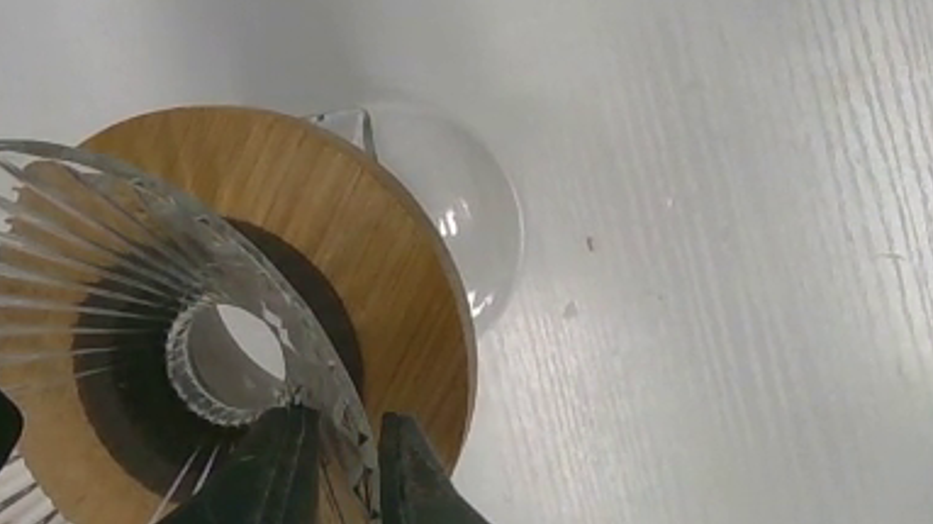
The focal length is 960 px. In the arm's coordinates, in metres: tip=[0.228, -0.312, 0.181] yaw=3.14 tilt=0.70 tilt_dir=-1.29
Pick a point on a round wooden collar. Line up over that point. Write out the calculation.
Round wooden collar: pixel (310, 198)
Spot straight below the gripper: (394, 386)
Gap right in the image ≈ -0.015 m
Gap up in the image ≈ 0.033 m
Image right, in the arm's axes = (cos(yaw), sin(yaw)) = (cos(3.14), sin(3.14)) = (-1.000, 0.002)
Image up, in the arm's axes = (-sin(yaw), cos(yaw)) = (-0.002, -1.000)
Move = gap right × image right + gap up × image up = -0.015 × (-1.000, 0.002) + 0.033 × (-0.002, -1.000) = (0.015, -0.033) m
New position = tip + move = (0.228, -0.312) + (0.015, -0.033) = (0.243, -0.345) m
Distance to move = √(0.015² + (-0.033)²) = 0.036 m
Lined up before the move (within 0.02 m)? 0.036 ≥ 0.02, so no
